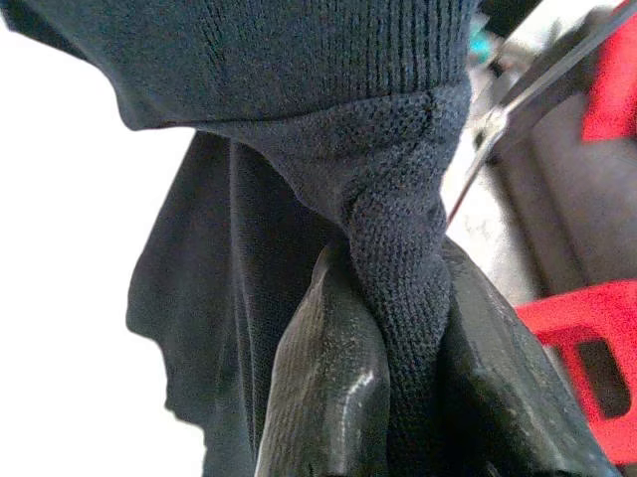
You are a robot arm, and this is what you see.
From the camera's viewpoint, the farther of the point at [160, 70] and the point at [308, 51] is the point at [160, 70].
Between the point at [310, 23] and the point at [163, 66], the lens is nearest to the point at [310, 23].
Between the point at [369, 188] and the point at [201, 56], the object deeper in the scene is the point at [201, 56].
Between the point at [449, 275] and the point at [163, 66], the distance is 3 inches.
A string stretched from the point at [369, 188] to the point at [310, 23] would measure 1 inch.
